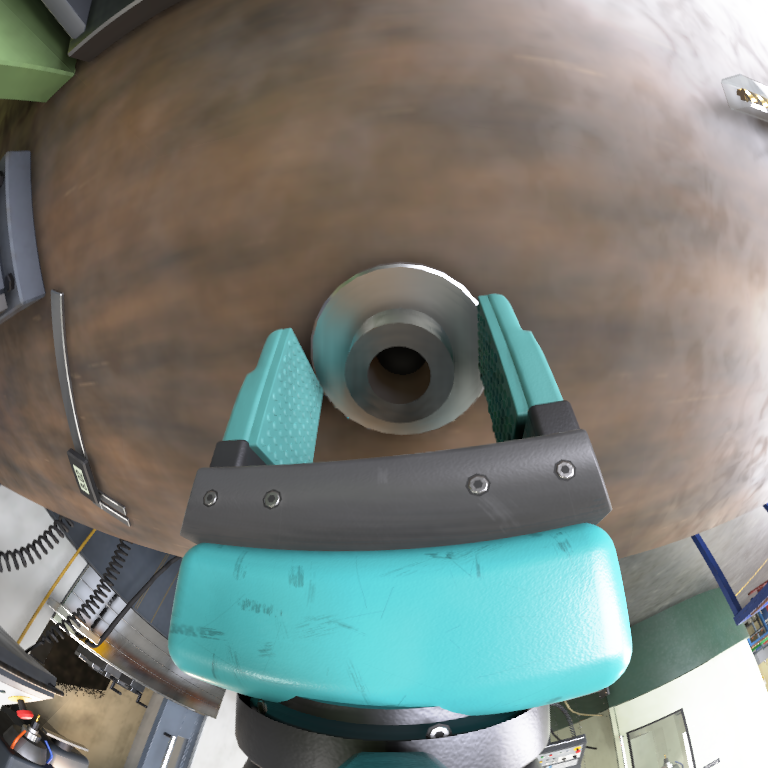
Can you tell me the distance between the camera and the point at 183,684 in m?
1.023

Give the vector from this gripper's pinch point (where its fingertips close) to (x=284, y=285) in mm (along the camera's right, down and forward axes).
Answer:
(-47, -30, 11)

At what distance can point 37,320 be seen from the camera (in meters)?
0.161

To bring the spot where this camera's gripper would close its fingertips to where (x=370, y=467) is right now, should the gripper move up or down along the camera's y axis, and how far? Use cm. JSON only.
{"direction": "down", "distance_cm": 3.1}

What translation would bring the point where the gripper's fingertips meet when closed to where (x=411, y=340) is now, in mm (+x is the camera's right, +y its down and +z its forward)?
(7, -2, -11)

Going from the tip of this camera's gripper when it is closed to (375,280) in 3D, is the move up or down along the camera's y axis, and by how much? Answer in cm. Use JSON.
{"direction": "up", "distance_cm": 2.7}

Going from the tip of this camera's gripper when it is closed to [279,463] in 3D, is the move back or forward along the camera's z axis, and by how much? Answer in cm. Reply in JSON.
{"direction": "back", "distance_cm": 3.2}

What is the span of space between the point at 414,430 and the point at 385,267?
2.98 inches

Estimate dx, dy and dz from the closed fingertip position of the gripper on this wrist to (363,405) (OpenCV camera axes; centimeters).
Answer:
(-1.1, 2.3, 0.2)

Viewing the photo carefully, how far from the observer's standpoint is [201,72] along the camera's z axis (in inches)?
3.73

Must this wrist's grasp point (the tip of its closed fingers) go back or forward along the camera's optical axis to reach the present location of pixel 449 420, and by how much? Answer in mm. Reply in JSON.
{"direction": "forward", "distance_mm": 23}

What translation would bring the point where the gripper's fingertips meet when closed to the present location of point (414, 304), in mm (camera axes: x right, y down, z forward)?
(10, -18, 1)

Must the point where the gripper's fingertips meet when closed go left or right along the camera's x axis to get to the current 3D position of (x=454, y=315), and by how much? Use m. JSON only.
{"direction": "right", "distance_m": 0.026}

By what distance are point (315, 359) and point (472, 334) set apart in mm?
68

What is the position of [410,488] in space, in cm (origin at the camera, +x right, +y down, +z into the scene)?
(0.5, 2.0, 6.3)

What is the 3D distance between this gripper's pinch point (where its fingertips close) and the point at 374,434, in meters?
0.058

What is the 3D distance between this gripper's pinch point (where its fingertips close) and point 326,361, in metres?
0.032

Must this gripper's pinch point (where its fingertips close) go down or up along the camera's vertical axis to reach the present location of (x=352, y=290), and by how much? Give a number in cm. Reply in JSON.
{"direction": "up", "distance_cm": 2.4}

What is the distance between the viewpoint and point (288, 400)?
4.36 inches

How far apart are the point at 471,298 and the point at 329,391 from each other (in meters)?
0.075
